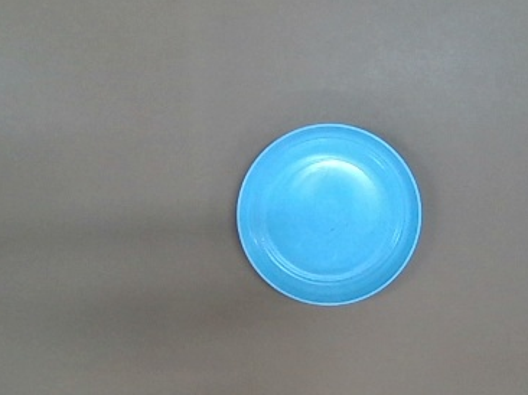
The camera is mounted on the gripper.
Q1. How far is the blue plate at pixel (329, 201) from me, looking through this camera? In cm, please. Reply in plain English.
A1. Estimated at 61.5 centimetres.

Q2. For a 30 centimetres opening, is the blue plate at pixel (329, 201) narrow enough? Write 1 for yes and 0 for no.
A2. 1

